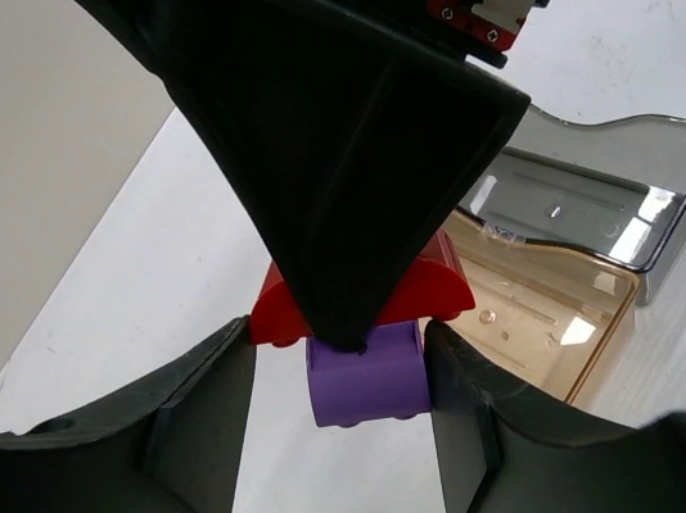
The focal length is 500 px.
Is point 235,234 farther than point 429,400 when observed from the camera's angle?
Yes

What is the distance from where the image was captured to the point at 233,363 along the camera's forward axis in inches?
4.85

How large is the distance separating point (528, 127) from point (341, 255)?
0.812ft

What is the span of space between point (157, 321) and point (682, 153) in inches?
16.66

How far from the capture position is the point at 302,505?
321 millimetres

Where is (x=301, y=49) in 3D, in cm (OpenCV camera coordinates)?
(-0.8, -3.8, 9.4)

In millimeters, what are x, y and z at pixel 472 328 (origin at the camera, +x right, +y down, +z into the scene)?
(81, 45, 310)

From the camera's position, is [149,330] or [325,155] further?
[149,330]

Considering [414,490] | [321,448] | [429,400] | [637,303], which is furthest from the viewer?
[321,448]

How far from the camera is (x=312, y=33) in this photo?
9.2 centimetres

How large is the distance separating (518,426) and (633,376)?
9.05 inches

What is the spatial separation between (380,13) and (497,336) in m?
0.245

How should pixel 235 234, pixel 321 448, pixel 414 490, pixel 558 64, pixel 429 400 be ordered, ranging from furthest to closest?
pixel 235 234 → pixel 558 64 → pixel 321 448 → pixel 414 490 → pixel 429 400

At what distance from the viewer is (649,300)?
263mm

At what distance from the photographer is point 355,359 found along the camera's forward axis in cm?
13.2

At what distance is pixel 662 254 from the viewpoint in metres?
0.225

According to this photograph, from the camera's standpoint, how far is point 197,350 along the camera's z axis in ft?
0.388

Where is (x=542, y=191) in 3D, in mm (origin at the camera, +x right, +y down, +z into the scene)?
(130, -42, 325)

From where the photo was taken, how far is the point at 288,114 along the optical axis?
0.101 meters

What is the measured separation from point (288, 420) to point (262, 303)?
0.241 meters

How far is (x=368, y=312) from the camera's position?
0.414 feet

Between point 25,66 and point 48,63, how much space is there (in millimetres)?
21

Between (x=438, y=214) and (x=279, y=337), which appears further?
(x=279, y=337)
